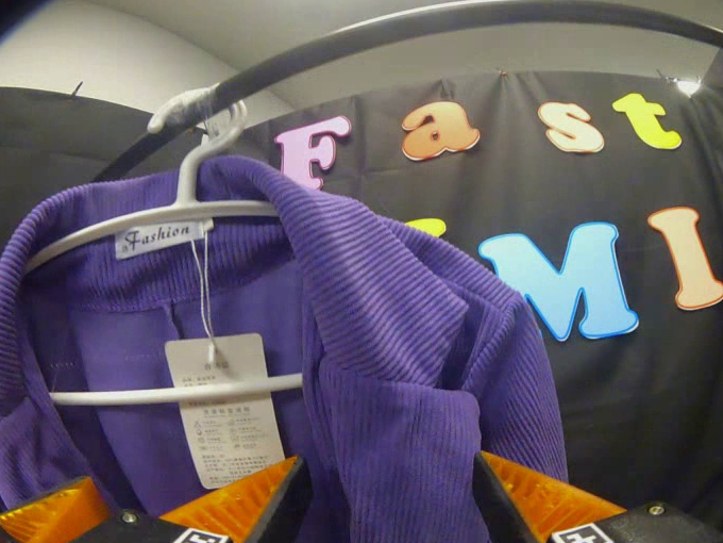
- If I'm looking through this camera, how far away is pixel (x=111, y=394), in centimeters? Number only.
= 12.5
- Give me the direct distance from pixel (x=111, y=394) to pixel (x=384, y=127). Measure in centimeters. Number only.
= 103.5
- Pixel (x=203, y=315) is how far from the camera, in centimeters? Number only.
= 14.9
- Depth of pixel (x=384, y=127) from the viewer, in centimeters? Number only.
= 96.7
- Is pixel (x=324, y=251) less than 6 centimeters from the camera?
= No.
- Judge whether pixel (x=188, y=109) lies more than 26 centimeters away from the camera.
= No.
